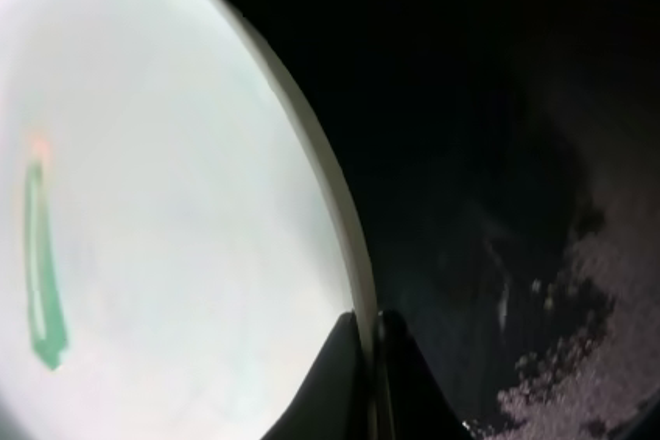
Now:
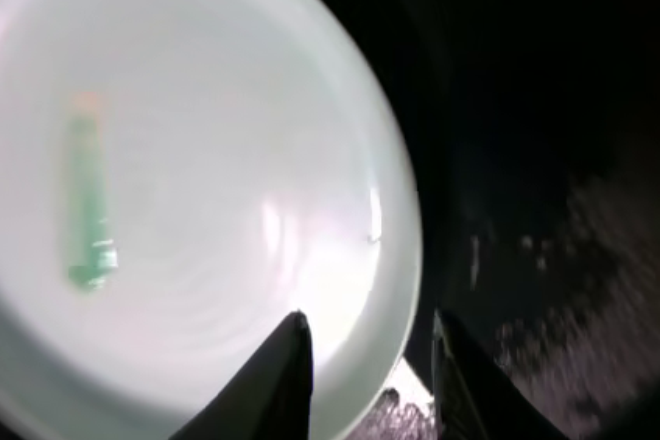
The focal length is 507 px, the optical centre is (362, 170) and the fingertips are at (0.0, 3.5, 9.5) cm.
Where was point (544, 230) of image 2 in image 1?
[549, 277]
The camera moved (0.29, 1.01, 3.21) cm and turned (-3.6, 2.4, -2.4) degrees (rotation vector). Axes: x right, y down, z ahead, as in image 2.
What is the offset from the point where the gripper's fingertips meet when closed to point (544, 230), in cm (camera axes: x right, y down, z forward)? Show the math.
Same point in image 1: (549, 277)
Lens distortion: small
Without the rotation = (549, 277) rotated by (3.6, -2.4, 2.4) degrees = (519, 250)
Disparity in x = 519 - 544 = -25 px
Pixels from centre = 519 - 362 = 157 px
Depth = (focal length * move right - pixels from centre * move ahead) / disparity = (507 * 0.29 - 157 * 3.21) / (-25) = (147.03 - 503.97) / (-25) = -356.94 / (-25) = 14.3 cm
Right of the camera = (x - centre x) * depth / focal length = (544 - 362) * 14.3 / 507 = 5.1 cm
Down from the camera = (y - centre y) * depth / focal length = (230 - 170) * 14.3 / 507 = 1.7 cm
Offset = (right, down, depth) - fingertips = (5.1, 1.7, 14.3) - (0.0, 3.5, 9.5) = (5.1, -1.8, 4.8) cm
Would the fingertips close on that exact spot? no
